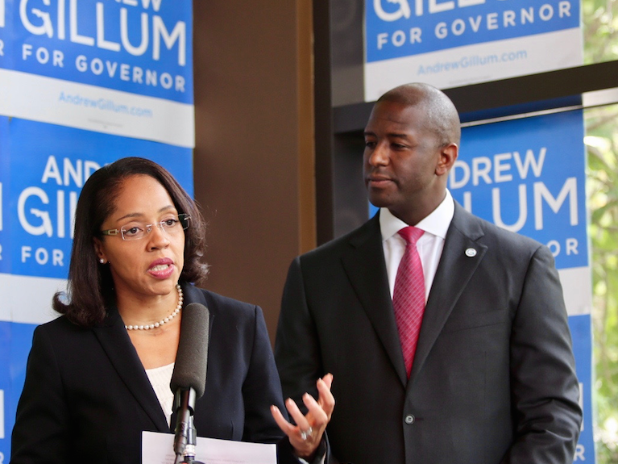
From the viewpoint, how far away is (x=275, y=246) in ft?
16.0

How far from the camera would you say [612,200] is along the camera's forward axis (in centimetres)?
430

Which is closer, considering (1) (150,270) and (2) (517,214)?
(1) (150,270)

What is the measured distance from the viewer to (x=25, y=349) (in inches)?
170

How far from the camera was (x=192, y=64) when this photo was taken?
17.1 feet

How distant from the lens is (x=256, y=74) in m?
4.97

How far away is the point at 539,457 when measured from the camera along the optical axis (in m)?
2.88

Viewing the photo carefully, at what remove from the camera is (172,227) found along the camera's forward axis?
2.63m

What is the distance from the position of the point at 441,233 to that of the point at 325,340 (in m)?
0.51

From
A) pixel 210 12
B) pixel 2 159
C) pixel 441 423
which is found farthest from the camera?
pixel 210 12

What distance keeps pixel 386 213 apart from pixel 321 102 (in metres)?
1.66

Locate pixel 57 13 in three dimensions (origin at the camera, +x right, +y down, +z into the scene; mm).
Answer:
(-1157, -1005, 4608)

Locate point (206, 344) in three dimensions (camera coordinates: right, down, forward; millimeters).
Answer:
(-223, 244, 2183)

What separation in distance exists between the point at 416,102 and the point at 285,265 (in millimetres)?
1728

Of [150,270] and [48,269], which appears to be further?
[48,269]

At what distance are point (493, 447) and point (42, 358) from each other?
1.36m

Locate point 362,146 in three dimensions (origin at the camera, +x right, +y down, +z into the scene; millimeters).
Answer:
(266, -421, 4953)

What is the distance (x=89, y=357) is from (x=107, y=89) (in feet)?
8.21

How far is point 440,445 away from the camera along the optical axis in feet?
9.89

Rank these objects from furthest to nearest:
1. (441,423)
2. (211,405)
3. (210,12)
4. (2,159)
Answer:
(210,12) > (2,159) > (441,423) > (211,405)

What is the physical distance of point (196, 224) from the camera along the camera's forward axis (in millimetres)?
2723

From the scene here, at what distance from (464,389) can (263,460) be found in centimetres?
104

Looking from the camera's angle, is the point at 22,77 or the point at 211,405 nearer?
the point at 211,405
